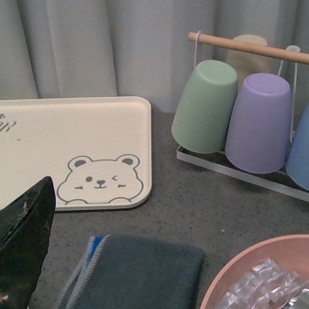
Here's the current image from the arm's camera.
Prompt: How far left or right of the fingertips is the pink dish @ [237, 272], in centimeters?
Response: I'd say 4.8 cm to the right.

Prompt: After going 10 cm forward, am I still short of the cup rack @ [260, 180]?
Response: yes

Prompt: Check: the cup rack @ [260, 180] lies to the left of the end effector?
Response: no

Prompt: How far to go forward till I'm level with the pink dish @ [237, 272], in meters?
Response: Something like 0.110 m.

